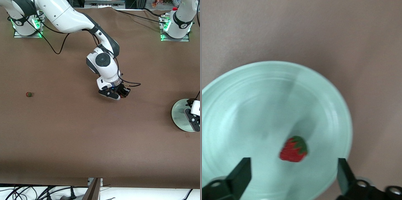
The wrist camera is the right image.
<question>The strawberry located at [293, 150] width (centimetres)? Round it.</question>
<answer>3</answer>
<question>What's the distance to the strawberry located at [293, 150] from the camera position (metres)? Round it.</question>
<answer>0.19</answer>
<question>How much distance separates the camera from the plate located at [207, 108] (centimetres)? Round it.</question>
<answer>18</answer>
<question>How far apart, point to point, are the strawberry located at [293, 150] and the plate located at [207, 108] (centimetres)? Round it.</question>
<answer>11</answer>
